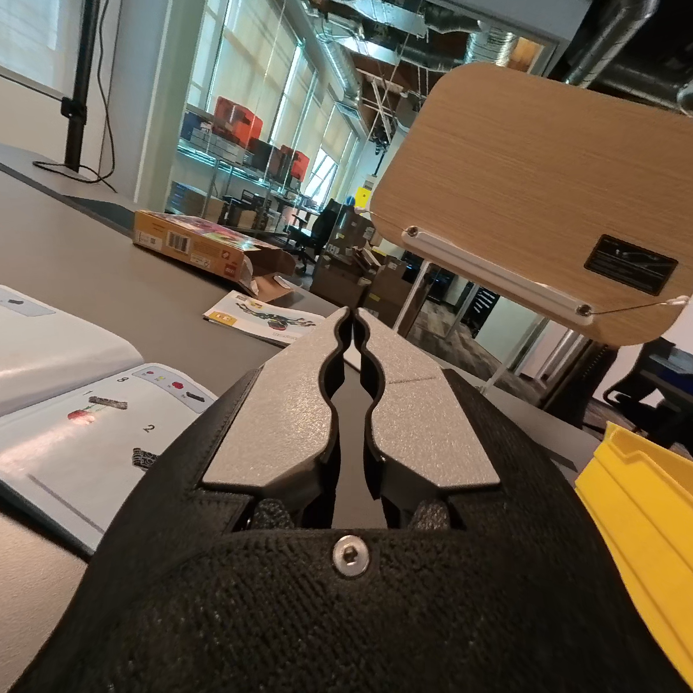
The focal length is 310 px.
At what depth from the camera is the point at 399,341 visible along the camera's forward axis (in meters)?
0.109

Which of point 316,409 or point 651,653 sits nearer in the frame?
point 651,653

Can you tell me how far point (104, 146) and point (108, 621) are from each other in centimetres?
395.4

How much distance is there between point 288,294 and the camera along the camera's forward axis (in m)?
0.516

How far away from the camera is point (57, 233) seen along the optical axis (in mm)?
369

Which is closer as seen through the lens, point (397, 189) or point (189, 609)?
point (189, 609)

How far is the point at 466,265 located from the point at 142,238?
420mm

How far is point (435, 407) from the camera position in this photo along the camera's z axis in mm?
83

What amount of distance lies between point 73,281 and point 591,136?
1.760 ft

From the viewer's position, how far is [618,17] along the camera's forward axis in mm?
1860

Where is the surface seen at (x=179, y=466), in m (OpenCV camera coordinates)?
(-0.036, 0.026, 0.070)

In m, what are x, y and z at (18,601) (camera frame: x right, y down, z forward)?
(-0.108, 0.084, 0.109)

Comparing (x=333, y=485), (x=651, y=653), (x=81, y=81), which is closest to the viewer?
(x=651, y=653)

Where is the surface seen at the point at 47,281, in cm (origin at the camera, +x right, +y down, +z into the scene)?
(-25.7, -5.7, 27.6)

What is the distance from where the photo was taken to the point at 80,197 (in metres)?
0.515

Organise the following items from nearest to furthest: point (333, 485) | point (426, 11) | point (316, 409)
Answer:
point (316, 409) → point (333, 485) → point (426, 11)

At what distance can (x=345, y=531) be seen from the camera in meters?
0.055

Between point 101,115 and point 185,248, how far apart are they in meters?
3.523

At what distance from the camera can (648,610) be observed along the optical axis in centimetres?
15.4

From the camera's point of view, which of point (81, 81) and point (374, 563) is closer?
point (374, 563)

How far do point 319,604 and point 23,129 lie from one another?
3.685 metres

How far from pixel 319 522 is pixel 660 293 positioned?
1.229 feet

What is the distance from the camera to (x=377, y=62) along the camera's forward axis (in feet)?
14.539
